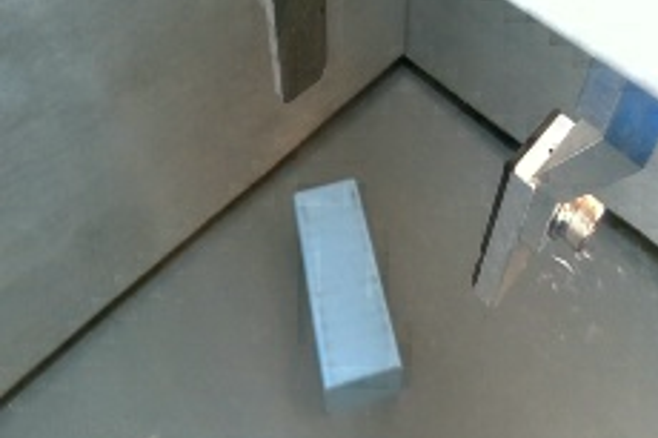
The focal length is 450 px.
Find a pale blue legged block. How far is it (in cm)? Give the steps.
Pixel: (359, 356)
Edges: (310, 303), (379, 285)
Apparent span = √((379 − 310)² + (303 − 285)²) = 71 px
True span ≈ 3.8 cm
Distance = focal length × true span ÷ apparent span = 450 × 3.8 ÷ 71 = 24.1 cm
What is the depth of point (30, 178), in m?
0.242
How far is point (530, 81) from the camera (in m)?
0.314
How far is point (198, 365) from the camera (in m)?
0.254
